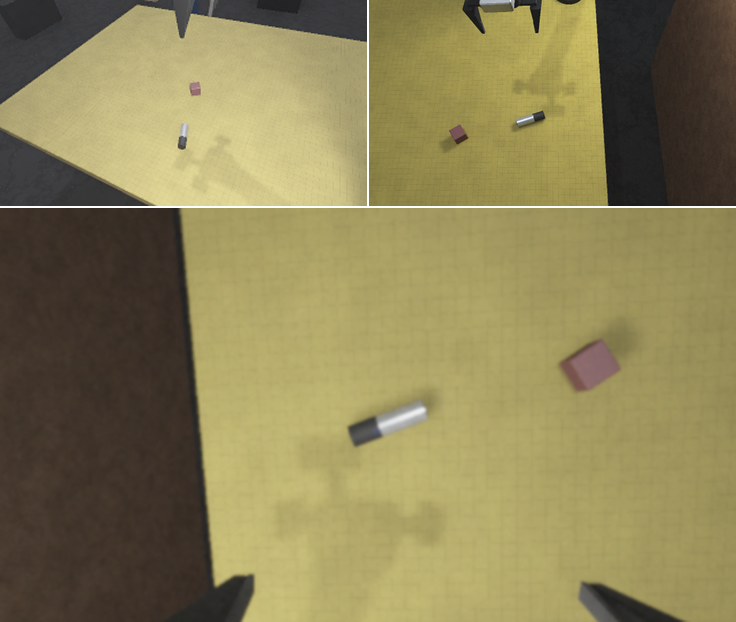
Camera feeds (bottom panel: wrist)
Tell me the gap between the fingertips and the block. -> Approx. 0.332 m.
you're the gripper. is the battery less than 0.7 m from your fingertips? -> Yes.
